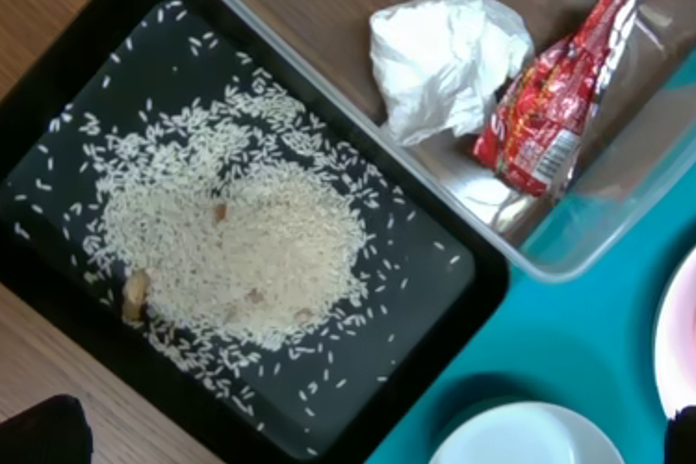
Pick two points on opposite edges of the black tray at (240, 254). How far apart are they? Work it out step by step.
True size ≈ 27.6 cm
Edges: (29, 72), (413, 402)
Size in pixels = √((413 − 29)² + (402 − 72)²) = 506 px
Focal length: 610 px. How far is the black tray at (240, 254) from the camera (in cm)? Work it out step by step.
Depth = focal length × true size ÷ size in pixels = 610 × 27.6 ÷ 506 = 33.3 cm
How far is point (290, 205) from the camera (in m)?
0.359
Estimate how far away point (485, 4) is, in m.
0.313
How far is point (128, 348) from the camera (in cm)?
35.4
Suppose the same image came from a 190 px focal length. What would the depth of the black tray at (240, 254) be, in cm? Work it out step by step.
Depth = focal length × true size ÷ size in pixels = 190 × 27.6 ÷ 506 = 10.4 cm
